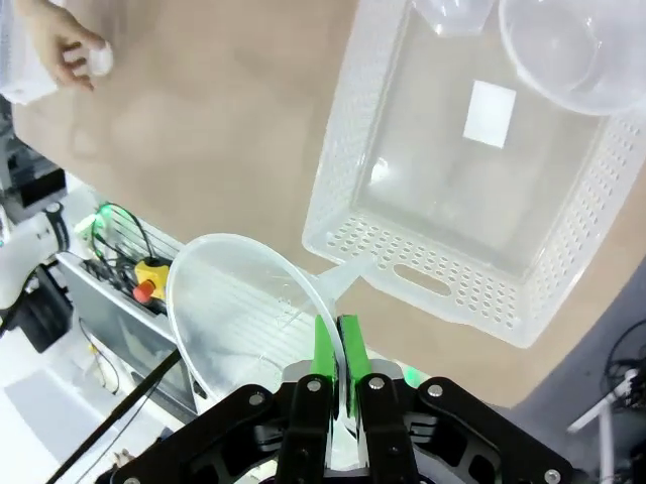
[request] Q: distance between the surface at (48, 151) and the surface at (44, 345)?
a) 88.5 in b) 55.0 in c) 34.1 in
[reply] a
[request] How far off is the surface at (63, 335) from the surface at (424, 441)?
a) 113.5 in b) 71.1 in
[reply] a
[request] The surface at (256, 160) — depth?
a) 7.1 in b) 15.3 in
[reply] b
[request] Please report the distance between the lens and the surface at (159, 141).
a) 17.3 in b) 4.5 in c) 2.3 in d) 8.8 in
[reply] a
